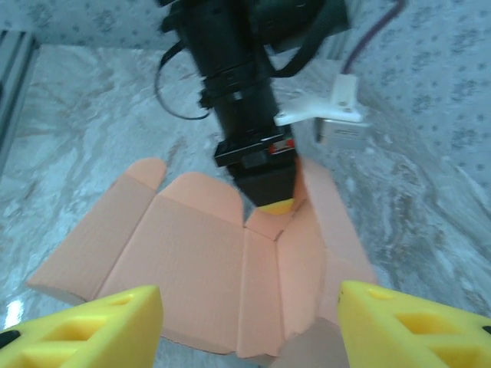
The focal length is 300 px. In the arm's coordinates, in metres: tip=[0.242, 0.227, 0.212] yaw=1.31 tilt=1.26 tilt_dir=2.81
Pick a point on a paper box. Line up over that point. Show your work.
Paper box: at (249, 289)
Going straight down, the gripper lands: below the image
Gap right in the image ≈ 0.035 m
Gap up in the image ≈ 0.082 m
Image right, in the arm's axes = (cos(yaw), sin(yaw)) = (cos(1.31), sin(1.31)) = (0.258, 0.966)
Image up, in the arm's axes = (-sin(yaw), cos(yaw)) = (-0.966, 0.258)
Move = gap right * image right + gap up * image up = 0.035 * (0.258, 0.966) + 0.082 * (-0.966, 0.258) = (-0.070, 0.055) m
Goal = tip + move = (0.242, 0.227) + (-0.070, 0.055) = (0.172, 0.282) m
Distance to move = sqrt((-0.070)^2 + 0.055^2) = 0.089 m
Lined up already (within 0.02 m)? 0.089 >= 0.02, so no
